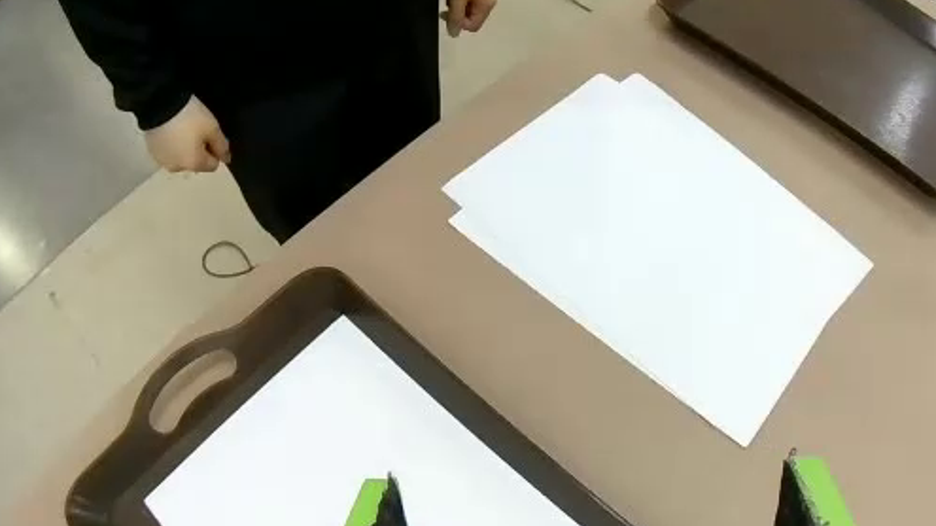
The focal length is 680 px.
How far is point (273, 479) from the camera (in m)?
0.433
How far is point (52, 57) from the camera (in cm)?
185.2
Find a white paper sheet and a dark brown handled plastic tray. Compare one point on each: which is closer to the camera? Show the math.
White paper sheet: pixel (619, 205), depth ≈ 58.0 cm
Dark brown handled plastic tray: pixel (846, 46), depth ≈ 71.7 cm
Comparison: 58.0 < 71.7
Closer: white paper sheet
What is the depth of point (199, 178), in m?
1.638
